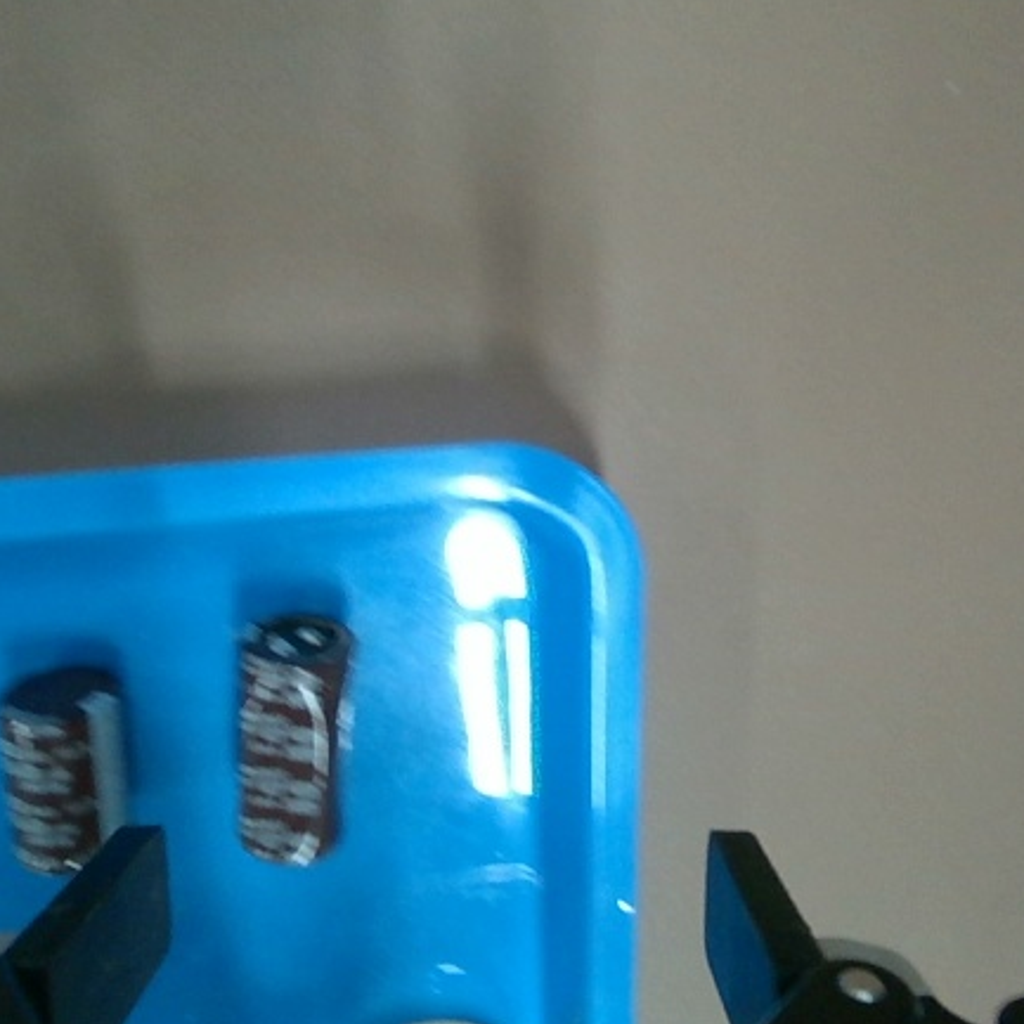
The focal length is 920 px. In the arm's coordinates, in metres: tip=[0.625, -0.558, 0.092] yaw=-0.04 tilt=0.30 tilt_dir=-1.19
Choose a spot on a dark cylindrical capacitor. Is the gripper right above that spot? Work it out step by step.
Dark cylindrical capacitor: pixel (294, 658)
Where the gripper would land: (411, 633)
Error right in the picture ~ -0.029 m
Error up in the picture ~ 0.008 m (measured in the arm's xy plane; from this camera angle, the point appears below the landing spot)
Picture right, in the arm's axes = (cos(yaw), sin(yaw)) = (cos(-0.04), sin(-0.04)) = (0.999, -0.040)
Picture up, in the arm's axes = (-sin(yaw), cos(yaw)) = (0.040, 0.999)
Move = error right * picture right + error up * picture up = -0.029 * (0.999, -0.040) + 0.008 * (0.040, 0.999) = (-0.029, 0.009) m
Target = tip + move = (0.625, -0.558) + (-0.029, 0.009) = (0.596, -0.549) m
Distance to move = sqrt((-0.029)**2 + 0.009**2) = 0.030 m
Lined up (within 0.02 m)? 0.030 >= 0.02, so no
